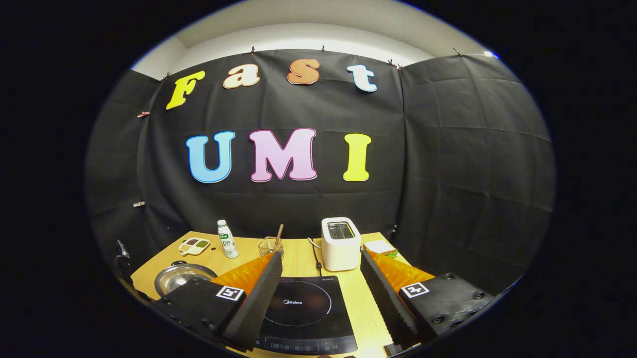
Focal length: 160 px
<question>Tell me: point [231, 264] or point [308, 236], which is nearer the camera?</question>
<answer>point [231, 264]</answer>
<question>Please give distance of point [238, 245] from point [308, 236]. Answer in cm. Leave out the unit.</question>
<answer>42.5</answer>
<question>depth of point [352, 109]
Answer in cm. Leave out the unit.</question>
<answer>90.6</answer>
